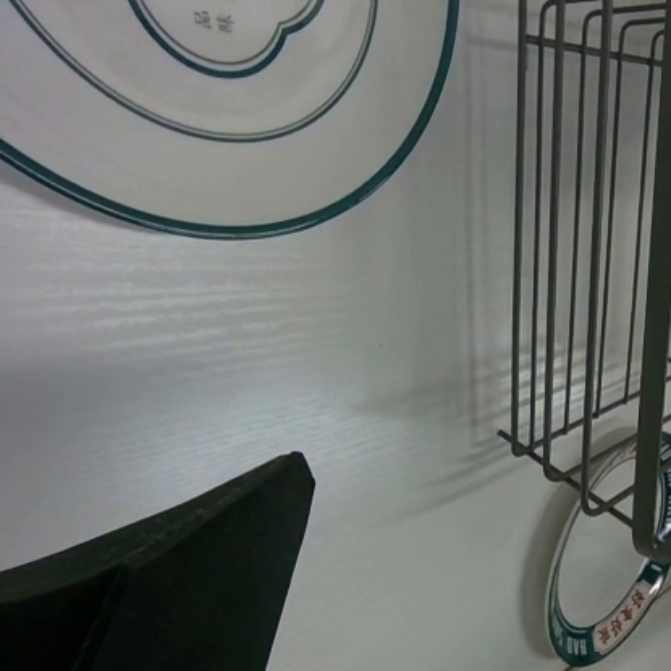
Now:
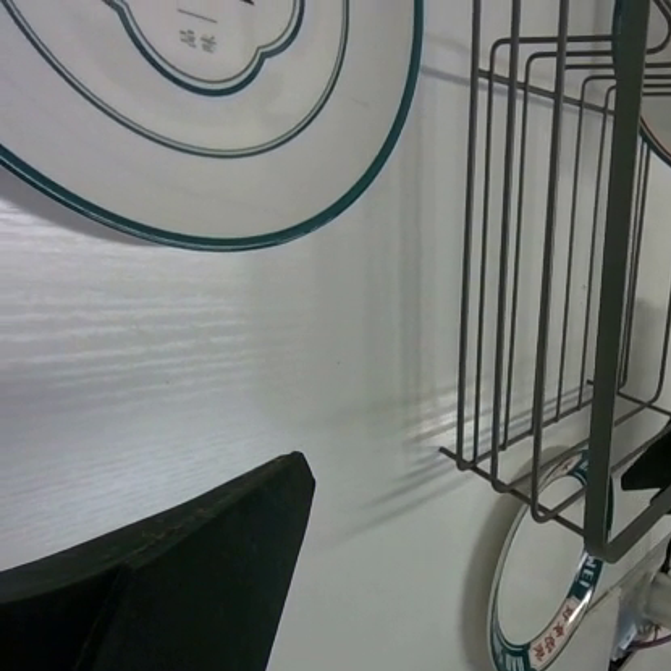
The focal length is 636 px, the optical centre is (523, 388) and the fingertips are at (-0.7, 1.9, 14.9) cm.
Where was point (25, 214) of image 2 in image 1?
[47, 209]
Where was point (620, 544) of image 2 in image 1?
out of view
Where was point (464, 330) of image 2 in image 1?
[517, 314]
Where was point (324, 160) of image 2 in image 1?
[353, 140]
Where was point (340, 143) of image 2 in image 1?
[371, 120]
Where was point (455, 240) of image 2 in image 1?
[506, 218]
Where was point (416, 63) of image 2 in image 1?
[452, 31]
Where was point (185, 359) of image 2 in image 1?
[217, 346]
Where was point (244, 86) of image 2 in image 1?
[265, 66]
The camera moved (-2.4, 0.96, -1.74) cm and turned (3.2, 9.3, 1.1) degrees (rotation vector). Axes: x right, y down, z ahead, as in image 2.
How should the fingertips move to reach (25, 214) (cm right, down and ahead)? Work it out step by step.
Same point in image 1: (47, 209)
Lens distortion: small
Without the rotation = (47, 209) rotated by (-3.2, -9.3, -1.1) degrees = (-132, 234)
Shift in x = -132 - 25 = -157 px
Pixels from centre = -132 - 523 = -655 px
Depth = (focal length * move right - pixels from centre * move ahead) / shift = (636 * (-2.4) - (-655) * (-1.74)) / (-157) = (-1526.4 - 1139.7) / (-157) = -2666.1 / (-157) = 17.0 cm
Right of the camera: about -13.5 cm
Down from the camera: about -4.7 cm
Offset = (right, down, depth) - fingertips = (-13.5, -4.7, 17.0) - (-0.7, 1.9, 14.9) = (-12.8, -6.6, 2.1) cm
Between the fingers? no
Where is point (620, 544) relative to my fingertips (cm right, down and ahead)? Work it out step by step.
Same point in image 1: out of view, so can't triangulate
Depth by eye: about 30.3 cm
Right of the camera = (x - centre x) * depth / focal length = (620 - 523) * 30.3 / 636 = 4.6 cm
Down from the camera = (y - centre y) * depth / focal length = (544 - 388) * 30.3 / 636 = 7.4 cm
Offset = (right, down, depth) - fingertips = (4.6, 7.4, 30.3) - (-0.7, 1.9, 14.9) = (5.3, 5.5, 15.4) cm
Between the fingers? no
